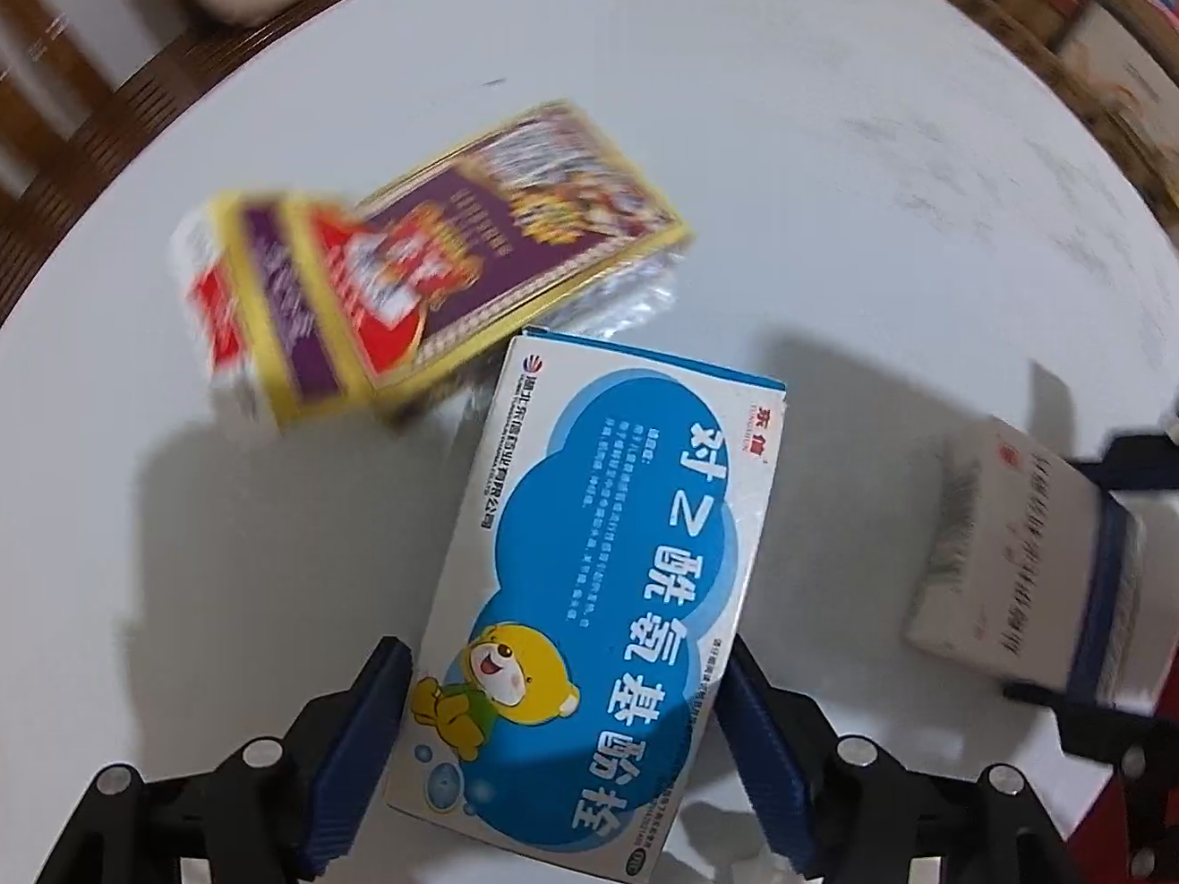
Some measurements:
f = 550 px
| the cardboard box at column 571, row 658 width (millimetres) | 56 |
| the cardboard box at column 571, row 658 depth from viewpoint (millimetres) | 98 |
